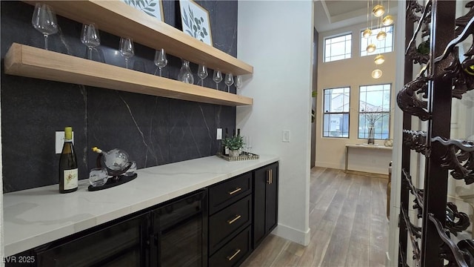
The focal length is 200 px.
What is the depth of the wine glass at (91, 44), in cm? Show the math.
Edges: (90, 23), (90, 59)
Real size ≈ 21.1 cm
Apparent size = 59 − 23 = 36 px
Depth = focal length × real size ÷ apparent size = 200 × 21.1 ÷ 36 = 117.2 cm
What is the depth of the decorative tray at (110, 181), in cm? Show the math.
Edges: (87, 190), (137, 174)
Real size ≈ 31.9 cm
Apparent size = √((137 − 87)² + (190 − 174)²) = 52 px
Depth = focal length × real size ÷ apparent size = 200 × 31.9 ÷ 52 = 122.7 cm
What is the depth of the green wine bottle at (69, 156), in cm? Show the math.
Edges: (68, 126), (68, 192)
Real size ≈ 36.1 cm
Apparent size = 192 − 126 = 66 px
Depth = focal length × real size ÷ apparent size = 200 × 36.1 ÷ 66 = 109.4 cm
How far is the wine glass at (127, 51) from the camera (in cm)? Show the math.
Edges: (126, 38), (126, 68)
Real size ≈ 20.3 cm
Apparent size = 68 − 38 = 30 px
Depth = focal length × real size ÷ apparent size = 200 × 20.3 ÷ 30 = 135.3 cm
